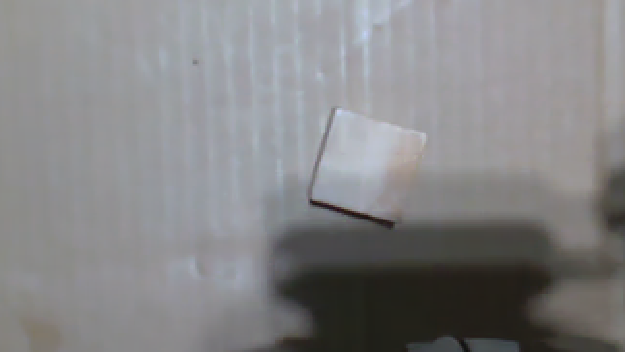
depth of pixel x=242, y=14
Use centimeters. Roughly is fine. 30 cm
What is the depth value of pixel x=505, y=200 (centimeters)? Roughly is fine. 31 cm
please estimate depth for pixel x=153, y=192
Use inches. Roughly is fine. 12 in
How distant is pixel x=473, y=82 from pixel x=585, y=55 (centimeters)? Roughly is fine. 4 cm
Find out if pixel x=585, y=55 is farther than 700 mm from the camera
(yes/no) No
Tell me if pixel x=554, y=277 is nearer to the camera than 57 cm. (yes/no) Yes
